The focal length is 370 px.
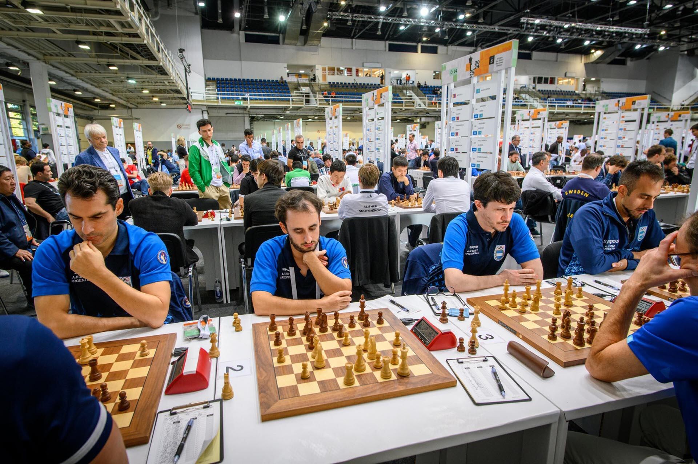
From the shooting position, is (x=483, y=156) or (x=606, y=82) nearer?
(x=483, y=156)

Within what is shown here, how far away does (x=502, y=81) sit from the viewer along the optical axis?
4.76 metres

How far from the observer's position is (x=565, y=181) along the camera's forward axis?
30.5ft

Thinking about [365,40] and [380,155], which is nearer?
[380,155]

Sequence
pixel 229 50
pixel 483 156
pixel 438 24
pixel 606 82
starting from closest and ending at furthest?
pixel 483 156 < pixel 438 24 < pixel 229 50 < pixel 606 82

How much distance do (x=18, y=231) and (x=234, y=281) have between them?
2355 millimetres

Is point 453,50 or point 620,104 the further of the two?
point 453,50

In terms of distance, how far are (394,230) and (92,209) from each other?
2824 millimetres

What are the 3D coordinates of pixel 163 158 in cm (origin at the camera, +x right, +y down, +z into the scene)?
(-643, -254, 1271)

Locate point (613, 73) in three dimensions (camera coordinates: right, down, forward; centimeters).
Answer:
(1945, -1165, 2697)

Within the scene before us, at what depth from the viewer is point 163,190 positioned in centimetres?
397

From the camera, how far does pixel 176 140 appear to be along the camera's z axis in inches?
797

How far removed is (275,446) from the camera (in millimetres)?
1034

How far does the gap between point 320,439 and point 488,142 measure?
16.0 feet

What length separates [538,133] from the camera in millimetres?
13234

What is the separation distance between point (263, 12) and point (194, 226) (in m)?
19.6

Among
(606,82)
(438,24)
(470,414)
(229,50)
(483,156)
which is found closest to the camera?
(470,414)

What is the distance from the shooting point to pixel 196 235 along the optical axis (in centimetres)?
458

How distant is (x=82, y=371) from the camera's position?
1.35 meters

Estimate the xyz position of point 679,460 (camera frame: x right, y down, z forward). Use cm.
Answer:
(111, 77, 123)

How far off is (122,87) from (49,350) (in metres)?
17.5

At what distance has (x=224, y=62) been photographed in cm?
2156

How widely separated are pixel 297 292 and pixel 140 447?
45.0 inches
